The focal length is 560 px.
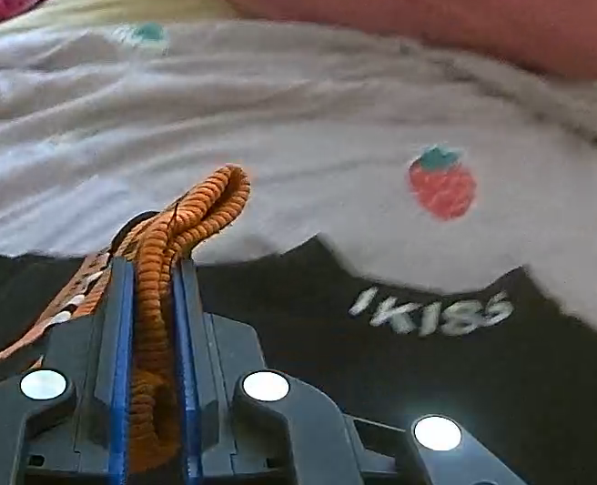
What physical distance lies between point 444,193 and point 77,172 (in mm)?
275

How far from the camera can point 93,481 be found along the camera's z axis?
6.7 cm

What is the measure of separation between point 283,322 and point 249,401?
0.233 meters

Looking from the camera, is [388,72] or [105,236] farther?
[388,72]

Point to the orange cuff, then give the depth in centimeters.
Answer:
(202, 218), 13.2 centimeters

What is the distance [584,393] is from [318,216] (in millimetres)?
211

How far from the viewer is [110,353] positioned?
8.7 cm

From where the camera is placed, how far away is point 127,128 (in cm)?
42.8

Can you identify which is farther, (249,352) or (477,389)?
(477,389)

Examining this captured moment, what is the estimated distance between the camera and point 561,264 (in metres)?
0.349

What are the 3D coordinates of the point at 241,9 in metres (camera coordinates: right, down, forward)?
(-0.056, -0.254, 0.574)

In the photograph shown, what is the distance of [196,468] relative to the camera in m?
0.071

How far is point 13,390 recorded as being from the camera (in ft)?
0.240

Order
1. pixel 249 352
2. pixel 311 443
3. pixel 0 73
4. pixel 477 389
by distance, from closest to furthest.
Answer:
pixel 311 443 < pixel 249 352 < pixel 477 389 < pixel 0 73

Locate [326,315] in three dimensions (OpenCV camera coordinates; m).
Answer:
(0.017, 0.041, 0.317)

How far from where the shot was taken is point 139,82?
43.3 centimetres

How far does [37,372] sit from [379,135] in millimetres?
390

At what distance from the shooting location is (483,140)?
1.416ft
